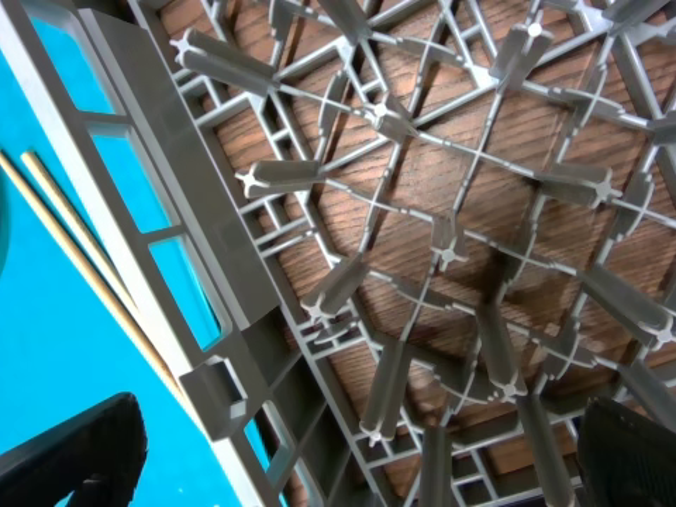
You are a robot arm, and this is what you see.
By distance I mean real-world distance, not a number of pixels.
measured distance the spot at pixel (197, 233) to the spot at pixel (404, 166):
10.8 cm
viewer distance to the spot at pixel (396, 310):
25.3 cm
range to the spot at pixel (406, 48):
21.6 cm
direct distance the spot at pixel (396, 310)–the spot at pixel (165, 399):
16.5 cm
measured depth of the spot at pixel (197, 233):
21.1 cm
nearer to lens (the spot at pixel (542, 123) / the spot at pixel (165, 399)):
the spot at pixel (542, 123)
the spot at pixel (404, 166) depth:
23.6 cm
